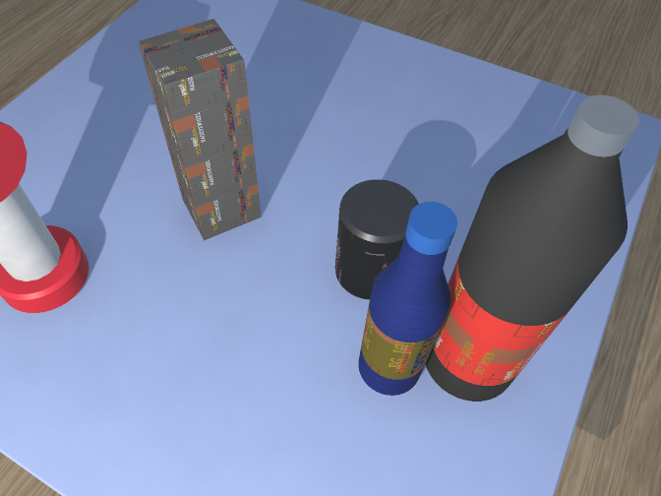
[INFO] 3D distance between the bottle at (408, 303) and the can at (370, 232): 11.2 centimeters
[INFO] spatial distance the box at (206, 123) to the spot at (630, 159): 52.5 centimeters
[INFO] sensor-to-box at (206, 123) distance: 50.1 centimeters
